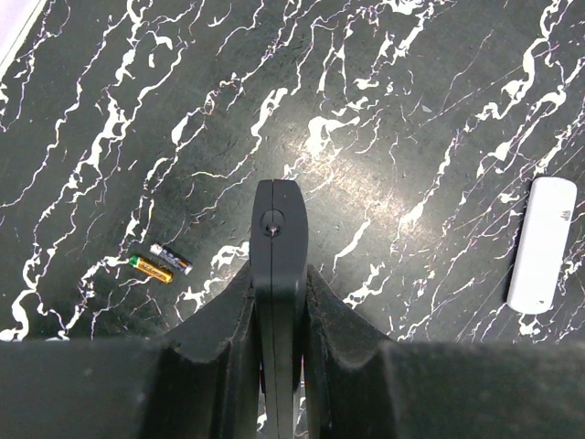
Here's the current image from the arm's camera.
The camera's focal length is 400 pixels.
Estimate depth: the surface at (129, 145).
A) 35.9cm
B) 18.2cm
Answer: A)
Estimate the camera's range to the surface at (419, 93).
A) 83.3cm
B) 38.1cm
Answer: B)
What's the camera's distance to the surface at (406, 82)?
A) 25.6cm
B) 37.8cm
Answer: B)
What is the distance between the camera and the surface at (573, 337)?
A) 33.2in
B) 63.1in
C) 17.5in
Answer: C)
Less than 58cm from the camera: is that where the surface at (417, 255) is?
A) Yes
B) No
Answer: A)
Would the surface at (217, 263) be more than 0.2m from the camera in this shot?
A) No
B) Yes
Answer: B)
